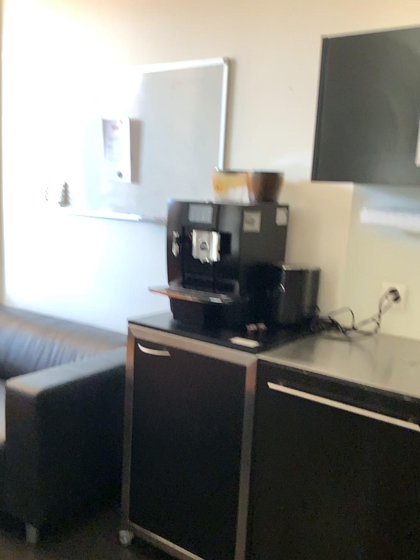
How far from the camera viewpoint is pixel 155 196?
2804 mm

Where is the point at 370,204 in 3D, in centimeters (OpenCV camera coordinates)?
(57, -27, 211)

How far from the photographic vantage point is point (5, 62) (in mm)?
3417

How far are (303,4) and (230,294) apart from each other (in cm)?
114

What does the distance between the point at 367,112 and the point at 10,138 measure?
2353 mm

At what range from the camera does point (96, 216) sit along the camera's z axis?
307 cm

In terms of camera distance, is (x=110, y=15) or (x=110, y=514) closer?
(x=110, y=514)

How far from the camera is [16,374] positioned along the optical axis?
3041mm

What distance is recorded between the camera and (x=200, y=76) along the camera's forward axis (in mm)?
2581

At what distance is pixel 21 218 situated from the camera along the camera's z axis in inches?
136

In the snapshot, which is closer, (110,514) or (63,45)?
(110,514)

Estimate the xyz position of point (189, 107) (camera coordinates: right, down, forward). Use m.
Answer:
(-0.09, -0.76, 2.63)

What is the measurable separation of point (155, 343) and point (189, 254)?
0.34 m

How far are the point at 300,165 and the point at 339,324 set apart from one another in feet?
2.09

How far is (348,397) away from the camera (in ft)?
5.45

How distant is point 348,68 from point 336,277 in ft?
2.61

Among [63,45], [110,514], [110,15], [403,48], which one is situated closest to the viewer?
[403,48]

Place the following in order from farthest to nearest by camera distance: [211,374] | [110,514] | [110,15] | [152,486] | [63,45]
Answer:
1. [63,45]
2. [110,15]
3. [110,514]
4. [152,486]
5. [211,374]

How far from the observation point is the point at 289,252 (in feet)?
7.87

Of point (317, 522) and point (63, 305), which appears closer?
point (317, 522)

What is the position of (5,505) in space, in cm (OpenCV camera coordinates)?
(-80, 88, 230)

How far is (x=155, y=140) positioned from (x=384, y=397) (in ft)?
5.50

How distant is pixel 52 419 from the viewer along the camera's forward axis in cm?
220
